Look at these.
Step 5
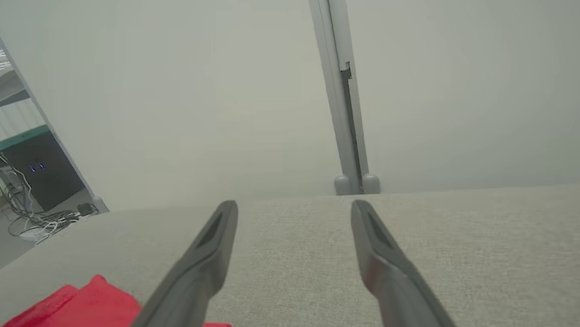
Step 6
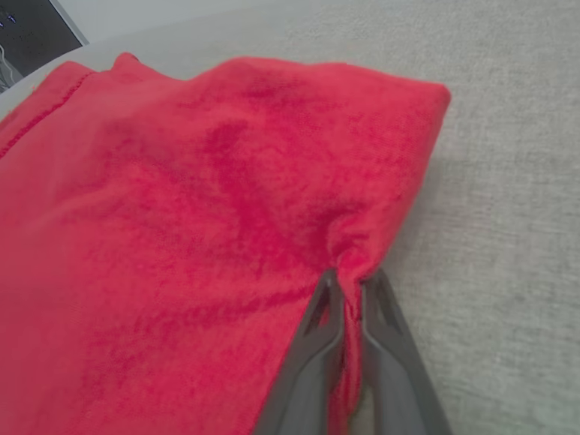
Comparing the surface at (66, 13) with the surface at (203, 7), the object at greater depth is the surface at (66, 13).
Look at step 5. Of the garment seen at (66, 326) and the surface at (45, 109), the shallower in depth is the garment seen at (66, 326).
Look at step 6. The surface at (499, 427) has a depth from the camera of 0.07 m.
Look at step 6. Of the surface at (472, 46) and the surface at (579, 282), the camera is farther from the surface at (472, 46).
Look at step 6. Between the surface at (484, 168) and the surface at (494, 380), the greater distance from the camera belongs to the surface at (484, 168).
